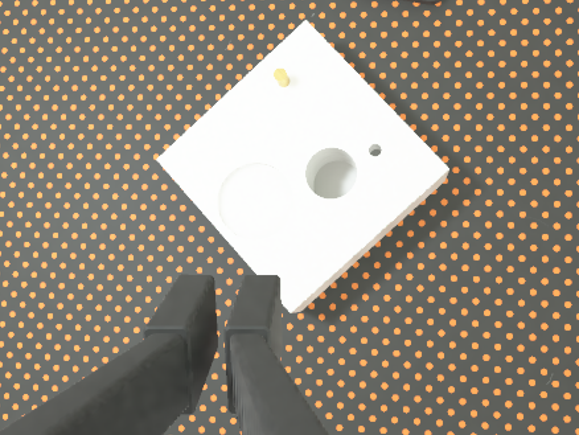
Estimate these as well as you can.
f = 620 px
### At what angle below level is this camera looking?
78 degrees

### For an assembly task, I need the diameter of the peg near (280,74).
0.8 centimeters

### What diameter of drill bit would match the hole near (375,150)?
0.8 centimeters

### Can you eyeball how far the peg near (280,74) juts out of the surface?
1.2 centimeters

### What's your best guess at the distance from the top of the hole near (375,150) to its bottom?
1.5 centimeters

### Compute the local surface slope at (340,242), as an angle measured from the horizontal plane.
0 degrees

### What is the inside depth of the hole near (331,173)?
3.9 centimeters

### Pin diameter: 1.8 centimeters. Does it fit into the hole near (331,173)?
Yes

